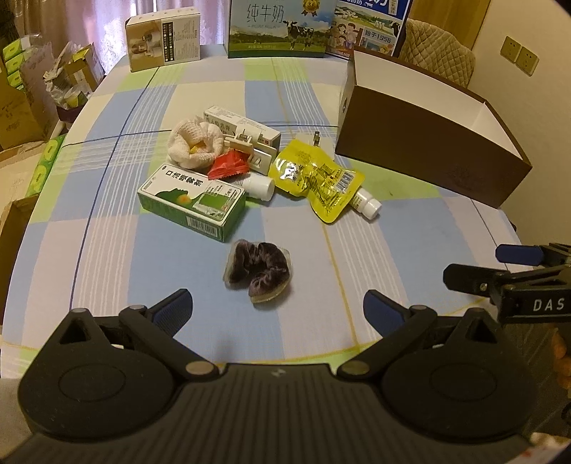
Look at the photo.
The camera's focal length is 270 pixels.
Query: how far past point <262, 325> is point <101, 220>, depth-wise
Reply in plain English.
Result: By about 41 millimetres.
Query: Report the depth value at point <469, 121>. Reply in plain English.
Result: Its depth is about 478 millimetres.
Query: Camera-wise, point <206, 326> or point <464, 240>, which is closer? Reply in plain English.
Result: Point <206, 326> is closer.
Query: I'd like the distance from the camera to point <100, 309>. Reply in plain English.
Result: The depth is 217 millimetres.
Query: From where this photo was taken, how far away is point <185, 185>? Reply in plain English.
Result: Estimated at 282 millimetres.
